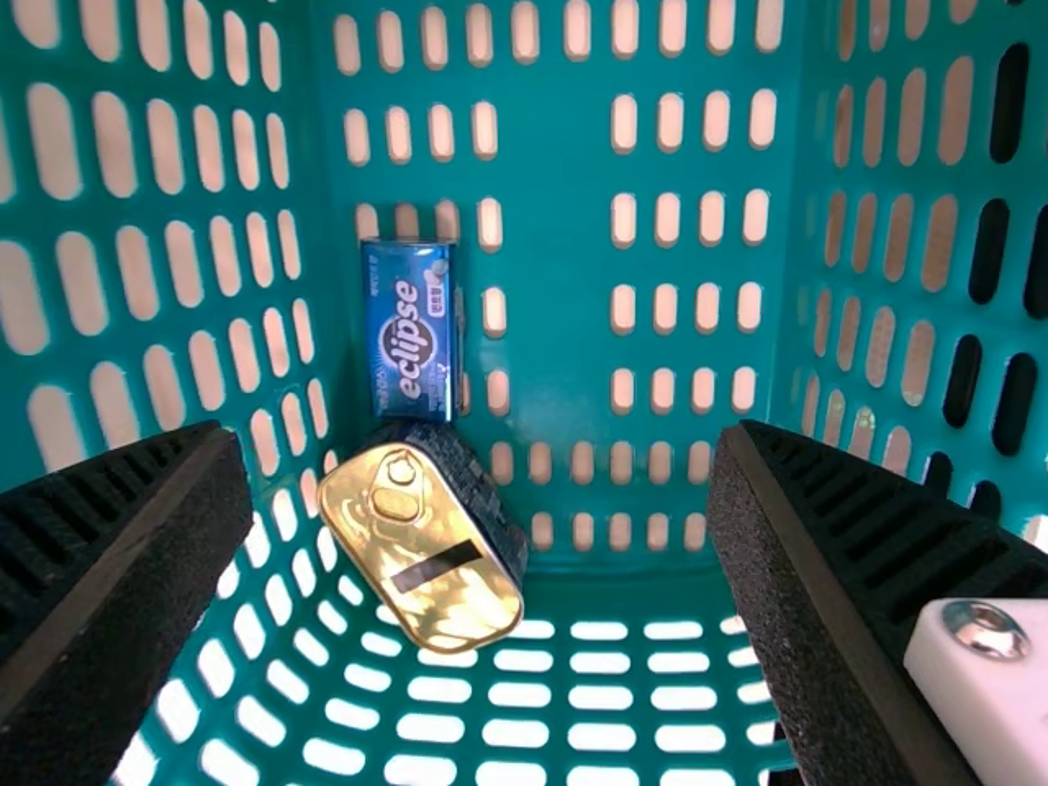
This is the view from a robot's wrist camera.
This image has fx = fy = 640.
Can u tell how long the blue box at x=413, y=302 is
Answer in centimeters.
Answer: 7.4 centimeters.
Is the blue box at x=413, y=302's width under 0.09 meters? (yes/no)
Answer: Yes.
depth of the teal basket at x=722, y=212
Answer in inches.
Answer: 10.3 inches.
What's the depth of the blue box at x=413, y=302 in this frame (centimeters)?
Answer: 26.0 centimeters.
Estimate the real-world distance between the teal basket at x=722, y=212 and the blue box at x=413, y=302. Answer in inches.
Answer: 5.2 inches.
